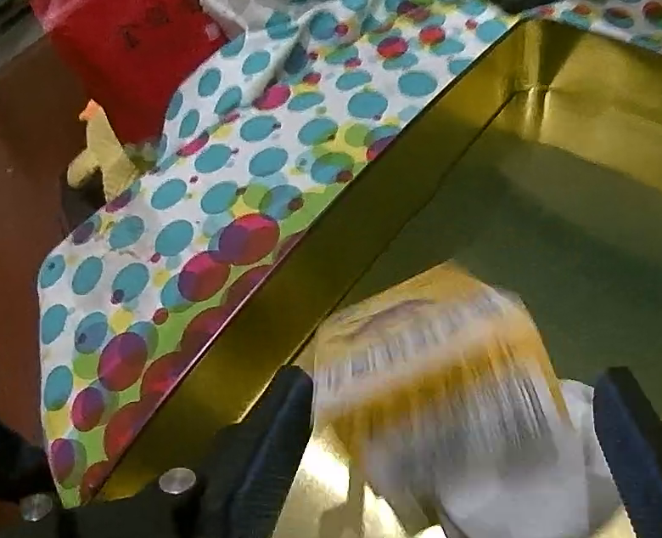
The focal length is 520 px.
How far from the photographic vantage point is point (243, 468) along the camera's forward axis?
0.09 m

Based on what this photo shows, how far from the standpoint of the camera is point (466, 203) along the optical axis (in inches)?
9.29

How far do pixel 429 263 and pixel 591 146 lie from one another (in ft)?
0.35

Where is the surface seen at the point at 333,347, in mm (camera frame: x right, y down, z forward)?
(0, 21, 138)

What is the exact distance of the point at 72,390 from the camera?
23.7cm

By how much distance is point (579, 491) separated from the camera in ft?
0.36

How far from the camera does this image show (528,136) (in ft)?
0.82

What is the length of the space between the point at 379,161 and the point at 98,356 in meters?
0.17

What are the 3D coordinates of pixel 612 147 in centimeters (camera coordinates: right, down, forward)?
(14.2, -6.2, 23.4)

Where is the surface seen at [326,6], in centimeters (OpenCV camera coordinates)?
(-1.1, -19.8, 36.4)

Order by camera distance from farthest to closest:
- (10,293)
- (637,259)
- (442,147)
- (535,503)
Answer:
1. (10,293)
2. (442,147)
3. (637,259)
4. (535,503)

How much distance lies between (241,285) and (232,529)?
0.17 metres

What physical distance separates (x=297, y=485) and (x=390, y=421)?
0.08 metres

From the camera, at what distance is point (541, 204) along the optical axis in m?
0.23

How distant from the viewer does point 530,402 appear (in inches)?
4.53

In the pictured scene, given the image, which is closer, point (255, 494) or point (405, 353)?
point (255, 494)

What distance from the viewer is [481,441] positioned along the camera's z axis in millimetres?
117

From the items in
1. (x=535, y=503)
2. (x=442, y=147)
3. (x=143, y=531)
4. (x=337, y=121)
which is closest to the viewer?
(x=143, y=531)

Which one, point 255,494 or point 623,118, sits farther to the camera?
point 623,118

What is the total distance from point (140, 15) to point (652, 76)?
0.37m

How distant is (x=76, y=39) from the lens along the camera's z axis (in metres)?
0.35

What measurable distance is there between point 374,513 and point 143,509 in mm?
115

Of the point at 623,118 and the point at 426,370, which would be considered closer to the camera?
the point at 426,370
